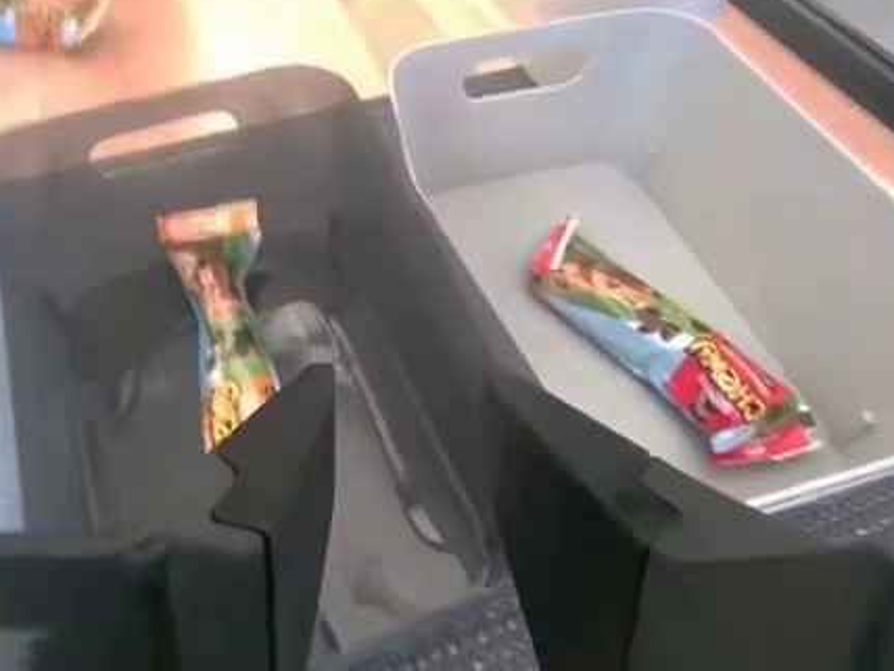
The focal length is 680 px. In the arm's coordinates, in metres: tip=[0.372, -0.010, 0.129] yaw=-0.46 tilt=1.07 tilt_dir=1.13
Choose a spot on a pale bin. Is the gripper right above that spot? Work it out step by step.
Pale bin: pixel (851, 276)
Going straight down, the gripper lands at: (400, 626)
Offset right in the picture: about 0.168 m
Offset up in the picture: about 0.107 m
Picture right, in the arm's axes = (cos(yaw), sin(yaw)) = (cos(-0.46), sin(-0.46)) = (0.896, -0.444)
Picture up, in the arm's axes = (-sin(yaw), cos(yaw)) = (0.444, 0.896)
Move = offset right * picture right + offset up * picture up = 0.168 * (0.896, -0.444) + 0.107 * (0.444, 0.896) = (0.198, 0.021) m
New position = tip + move = (0.372, -0.010) + (0.198, 0.021) = (0.570, 0.011) m
Length of the move = sqrt(0.198^2 + 0.021^2) = 0.199 m
Lined up (within 0.02 m)? 0.199 >= 0.02, so no
